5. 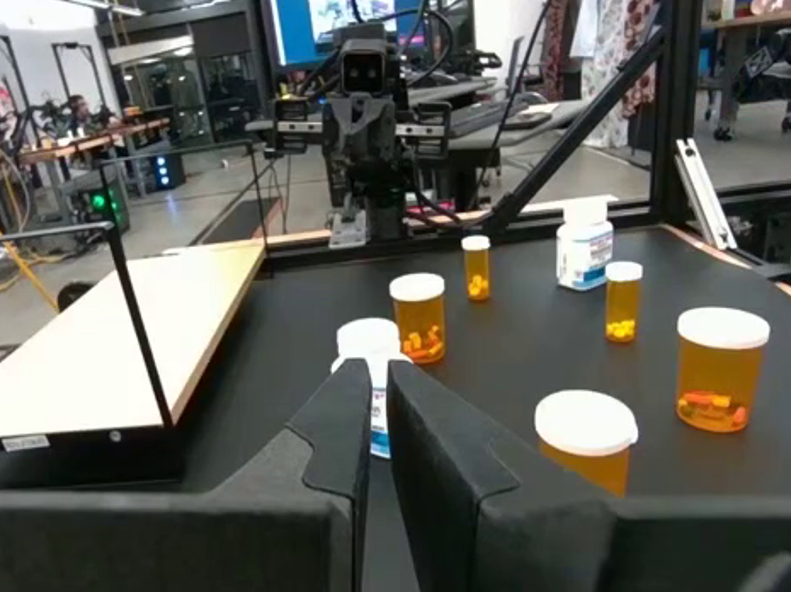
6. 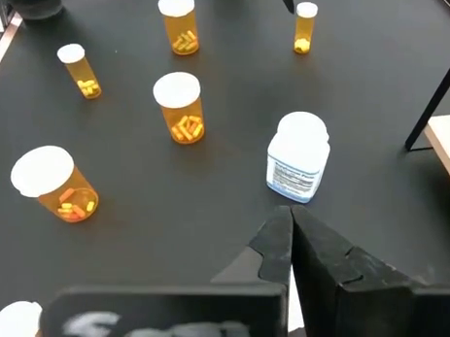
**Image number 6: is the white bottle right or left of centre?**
right

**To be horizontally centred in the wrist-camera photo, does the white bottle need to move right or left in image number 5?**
left

